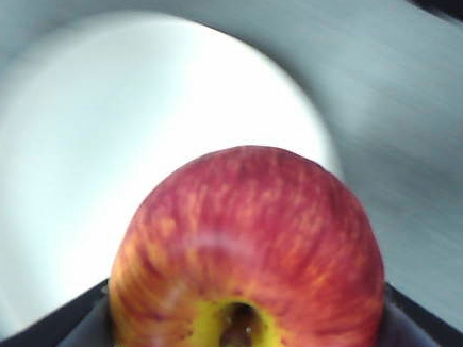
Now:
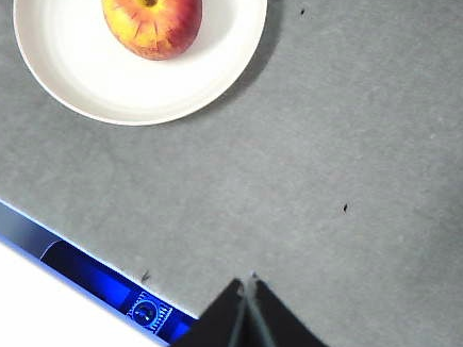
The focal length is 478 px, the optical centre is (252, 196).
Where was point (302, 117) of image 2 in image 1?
out of view
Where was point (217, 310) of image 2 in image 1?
on the gripper
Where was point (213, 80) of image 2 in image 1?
hidden
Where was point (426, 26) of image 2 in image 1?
out of view
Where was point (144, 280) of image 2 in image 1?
out of view
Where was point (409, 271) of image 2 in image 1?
out of view
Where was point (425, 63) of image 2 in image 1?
out of view
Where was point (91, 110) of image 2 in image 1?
out of view
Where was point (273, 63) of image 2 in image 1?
hidden
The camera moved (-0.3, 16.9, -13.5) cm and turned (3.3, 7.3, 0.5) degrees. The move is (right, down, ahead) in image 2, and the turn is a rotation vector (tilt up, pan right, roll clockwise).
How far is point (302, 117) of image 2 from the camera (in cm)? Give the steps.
Same point in image 1: out of view, so can't triangulate
Depth by eye: about 38.1 cm
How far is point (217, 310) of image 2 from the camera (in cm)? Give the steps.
Same point in image 1: it moves with the camera, so can't triangulate
Depth by eye: about 10.8 cm
